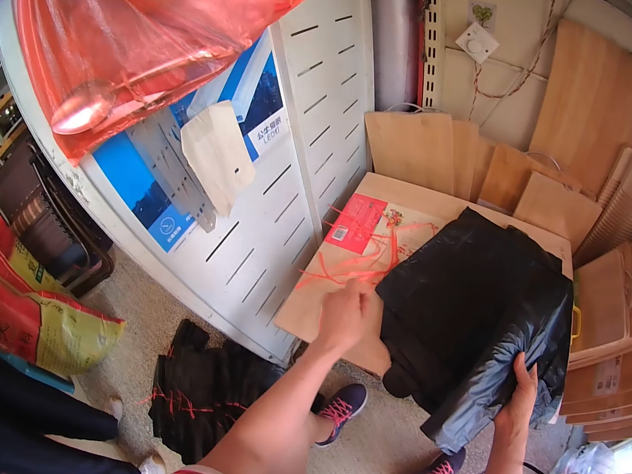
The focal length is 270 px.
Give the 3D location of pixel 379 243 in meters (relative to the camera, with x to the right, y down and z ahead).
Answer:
(0.150, 0.014, 0.623)

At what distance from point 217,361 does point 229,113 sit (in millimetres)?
629

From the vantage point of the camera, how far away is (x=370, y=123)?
0.748 metres

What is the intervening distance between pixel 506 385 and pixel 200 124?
22.29 inches

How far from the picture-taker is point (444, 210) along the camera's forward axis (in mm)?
659

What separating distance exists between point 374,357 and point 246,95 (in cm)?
50.2

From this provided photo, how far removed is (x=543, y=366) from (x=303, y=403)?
1.540 ft

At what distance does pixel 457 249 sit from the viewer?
53.3 centimetres

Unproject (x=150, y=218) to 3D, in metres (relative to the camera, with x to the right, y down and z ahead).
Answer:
(-0.208, -0.022, 0.290)

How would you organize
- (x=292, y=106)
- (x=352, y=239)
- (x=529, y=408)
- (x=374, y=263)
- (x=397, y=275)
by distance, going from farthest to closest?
(x=352, y=239), (x=374, y=263), (x=397, y=275), (x=292, y=106), (x=529, y=408)

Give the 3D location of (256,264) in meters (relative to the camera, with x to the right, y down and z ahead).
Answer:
(-0.122, 0.056, 0.539)

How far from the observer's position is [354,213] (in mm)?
692

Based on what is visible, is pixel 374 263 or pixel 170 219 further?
pixel 374 263

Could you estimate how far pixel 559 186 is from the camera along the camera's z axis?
1.576 feet

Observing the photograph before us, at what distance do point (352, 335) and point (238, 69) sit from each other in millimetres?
428

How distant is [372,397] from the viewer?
0.739m

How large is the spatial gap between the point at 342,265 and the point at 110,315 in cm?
126.1

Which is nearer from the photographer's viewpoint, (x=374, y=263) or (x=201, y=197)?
(x=201, y=197)

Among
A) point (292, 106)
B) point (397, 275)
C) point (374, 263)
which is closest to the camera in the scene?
point (292, 106)

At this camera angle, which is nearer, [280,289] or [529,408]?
[529,408]

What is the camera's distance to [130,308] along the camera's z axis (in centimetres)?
107.6

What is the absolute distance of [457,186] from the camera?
2.374 ft

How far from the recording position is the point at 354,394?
72.8 centimetres
